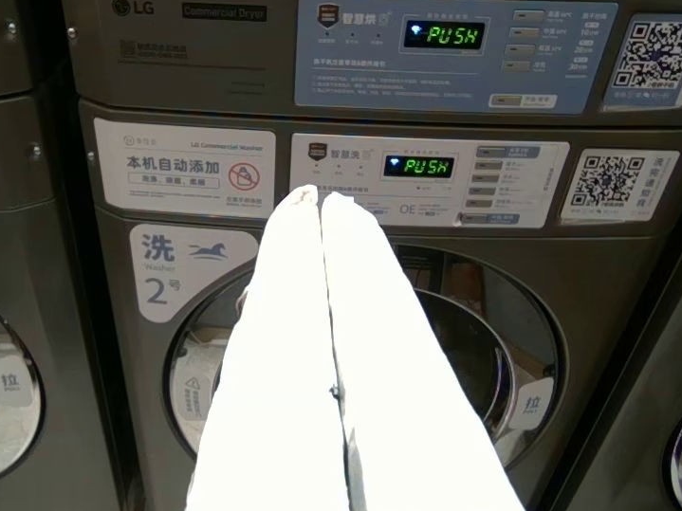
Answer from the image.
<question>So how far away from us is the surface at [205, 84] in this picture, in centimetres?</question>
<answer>59 centimetres</answer>
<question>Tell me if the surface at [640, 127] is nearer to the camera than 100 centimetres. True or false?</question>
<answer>True</answer>
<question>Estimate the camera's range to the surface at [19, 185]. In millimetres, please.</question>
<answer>664 millimetres</answer>
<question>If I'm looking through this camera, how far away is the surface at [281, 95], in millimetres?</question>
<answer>598 millimetres</answer>
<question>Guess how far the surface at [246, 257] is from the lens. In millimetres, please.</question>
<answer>713 millimetres</answer>
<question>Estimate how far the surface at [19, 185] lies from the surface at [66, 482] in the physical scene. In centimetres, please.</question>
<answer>57 centimetres</answer>
